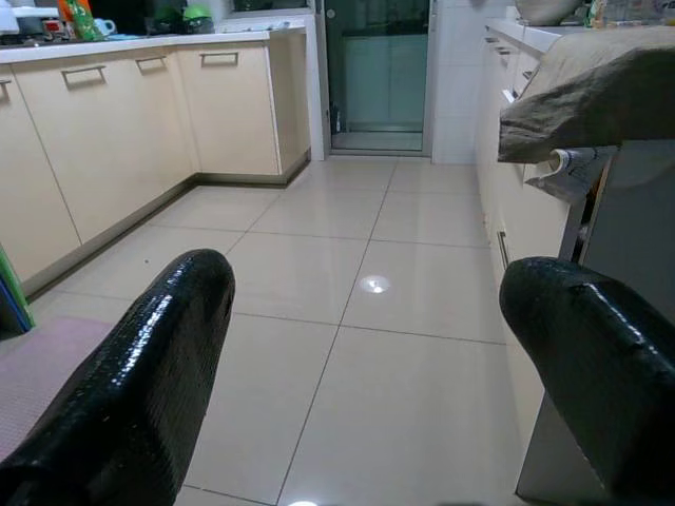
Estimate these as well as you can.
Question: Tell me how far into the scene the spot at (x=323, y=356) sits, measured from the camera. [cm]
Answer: 104 centimeters or so.

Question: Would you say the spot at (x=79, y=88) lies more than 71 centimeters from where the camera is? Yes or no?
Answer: Yes

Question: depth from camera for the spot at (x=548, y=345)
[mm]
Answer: 84 millimeters, roughly.

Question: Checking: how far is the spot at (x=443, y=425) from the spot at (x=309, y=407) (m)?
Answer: Approximately 0.28 meters.

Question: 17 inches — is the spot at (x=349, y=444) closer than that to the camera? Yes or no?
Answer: No

